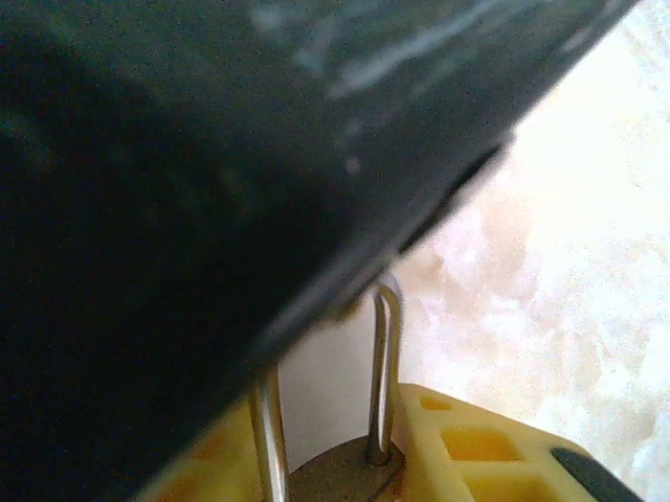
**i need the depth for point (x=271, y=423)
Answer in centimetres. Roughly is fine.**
around 8cm

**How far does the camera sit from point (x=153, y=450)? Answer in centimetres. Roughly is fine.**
around 6cm

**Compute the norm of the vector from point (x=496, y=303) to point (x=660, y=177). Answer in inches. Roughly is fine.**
around 6in

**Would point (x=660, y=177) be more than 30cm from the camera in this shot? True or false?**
false

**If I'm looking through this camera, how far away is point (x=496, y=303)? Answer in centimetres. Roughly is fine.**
around 14cm

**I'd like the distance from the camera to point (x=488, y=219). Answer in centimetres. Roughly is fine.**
around 15cm

